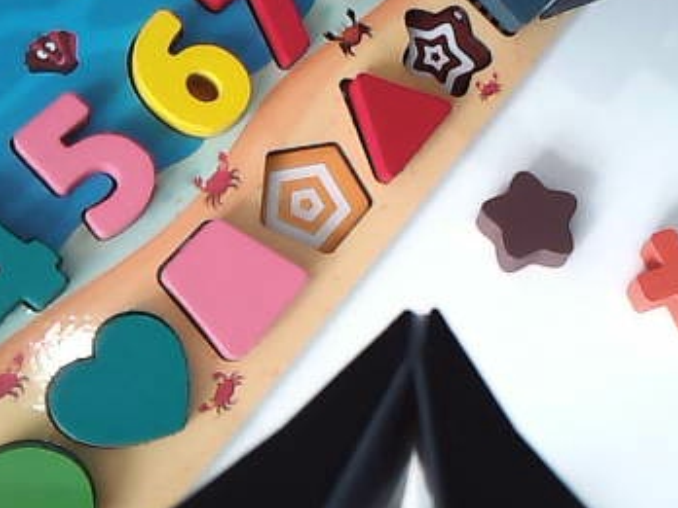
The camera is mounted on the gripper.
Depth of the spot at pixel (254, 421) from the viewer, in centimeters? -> 29.8 centimeters
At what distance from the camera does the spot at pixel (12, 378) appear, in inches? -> 11.1 inches
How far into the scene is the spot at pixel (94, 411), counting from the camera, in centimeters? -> 28.0 centimeters
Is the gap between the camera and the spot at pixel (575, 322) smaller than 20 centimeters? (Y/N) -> N
